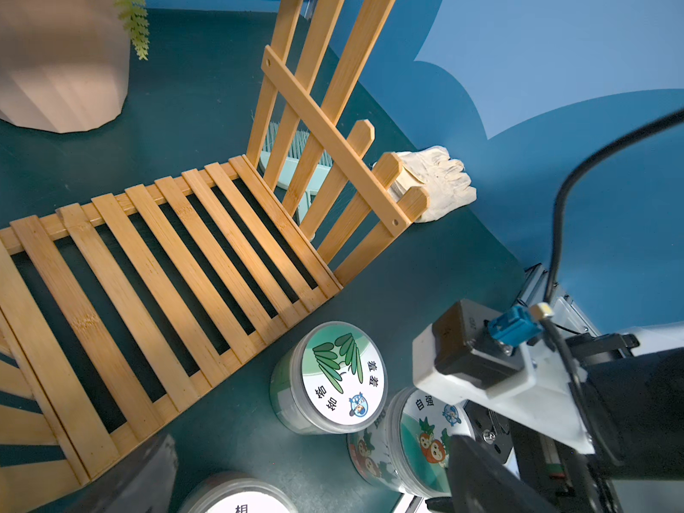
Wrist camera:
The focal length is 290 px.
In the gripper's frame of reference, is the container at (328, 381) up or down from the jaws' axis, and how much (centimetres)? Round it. down: 8 centimeters
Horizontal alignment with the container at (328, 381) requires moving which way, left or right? right
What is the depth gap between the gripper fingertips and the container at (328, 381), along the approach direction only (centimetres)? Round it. approximately 10 centimeters
